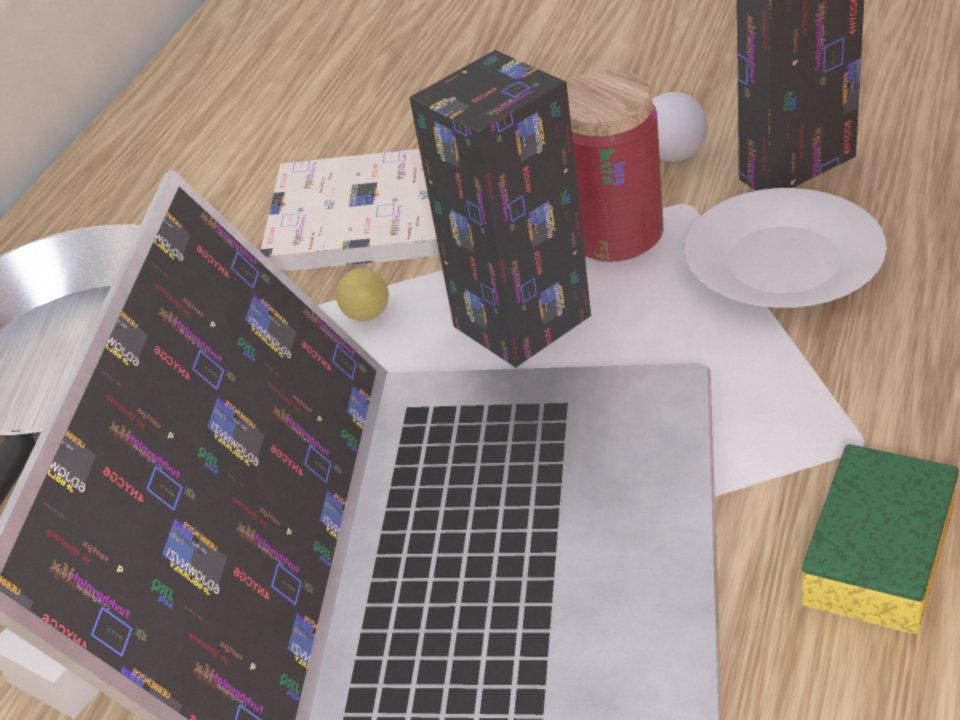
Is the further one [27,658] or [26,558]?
[27,658]

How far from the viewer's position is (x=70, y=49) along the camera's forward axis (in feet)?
4.32

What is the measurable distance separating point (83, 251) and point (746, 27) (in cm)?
54.8

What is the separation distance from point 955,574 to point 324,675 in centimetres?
36.7

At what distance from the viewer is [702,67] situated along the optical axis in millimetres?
1250

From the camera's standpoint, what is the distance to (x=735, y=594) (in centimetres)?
80.1

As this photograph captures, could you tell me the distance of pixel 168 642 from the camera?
702 mm

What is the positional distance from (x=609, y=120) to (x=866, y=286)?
0.22m

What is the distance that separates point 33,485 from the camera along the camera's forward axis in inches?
26.63

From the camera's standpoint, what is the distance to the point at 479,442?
0.91 m

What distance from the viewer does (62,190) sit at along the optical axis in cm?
124.0

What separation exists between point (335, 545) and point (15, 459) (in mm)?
234

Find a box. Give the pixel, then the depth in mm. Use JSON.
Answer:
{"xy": [504, 203], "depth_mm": 890}

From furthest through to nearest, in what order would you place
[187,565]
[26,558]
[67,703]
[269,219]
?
[269,219] → [67,703] → [187,565] → [26,558]

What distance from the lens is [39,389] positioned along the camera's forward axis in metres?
1.02

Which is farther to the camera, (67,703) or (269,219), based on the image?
(269,219)

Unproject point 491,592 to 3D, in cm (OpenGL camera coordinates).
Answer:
(0.7, -13.7, -81.0)

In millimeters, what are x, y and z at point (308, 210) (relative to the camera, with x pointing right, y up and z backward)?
(-141, 123, -1132)

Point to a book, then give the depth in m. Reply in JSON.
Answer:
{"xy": [350, 212], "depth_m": 1.121}
